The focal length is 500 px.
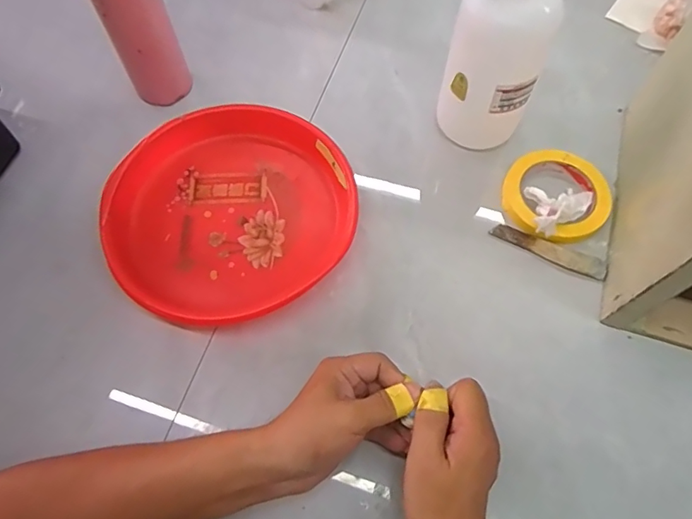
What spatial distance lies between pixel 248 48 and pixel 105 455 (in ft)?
1.72

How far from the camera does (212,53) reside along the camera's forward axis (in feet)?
2.23

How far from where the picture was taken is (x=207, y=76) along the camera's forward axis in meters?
0.67

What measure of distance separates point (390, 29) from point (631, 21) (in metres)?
0.32

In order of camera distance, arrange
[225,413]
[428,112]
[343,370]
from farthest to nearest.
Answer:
1. [428,112]
2. [225,413]
3. [343,370]

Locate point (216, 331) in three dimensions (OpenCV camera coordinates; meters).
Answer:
(-0.124, 0.070, 0.479)

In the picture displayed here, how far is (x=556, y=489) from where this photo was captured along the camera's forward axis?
418 millimetres

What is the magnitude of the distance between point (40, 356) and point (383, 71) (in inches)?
19.39

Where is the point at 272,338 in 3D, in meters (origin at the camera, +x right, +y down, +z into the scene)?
(-0.071, 0.077, 0.482)

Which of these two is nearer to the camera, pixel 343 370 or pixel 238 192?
pixel 343 370

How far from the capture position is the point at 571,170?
54.7 cm

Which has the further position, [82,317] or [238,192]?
[238,192]

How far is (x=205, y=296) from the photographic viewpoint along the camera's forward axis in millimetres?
480

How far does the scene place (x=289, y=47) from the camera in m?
0.66

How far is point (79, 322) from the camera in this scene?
491 mm

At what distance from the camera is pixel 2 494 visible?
0.35 m

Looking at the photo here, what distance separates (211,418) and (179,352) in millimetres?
69

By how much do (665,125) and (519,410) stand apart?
0.29 m

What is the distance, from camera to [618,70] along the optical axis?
0.62 meters

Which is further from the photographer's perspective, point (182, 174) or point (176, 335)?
point (182, 174)

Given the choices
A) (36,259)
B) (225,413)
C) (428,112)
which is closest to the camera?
(225,413)

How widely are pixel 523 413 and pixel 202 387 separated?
0.960ft

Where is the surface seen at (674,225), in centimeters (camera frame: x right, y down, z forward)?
(25.9, -2.7, 39.3)
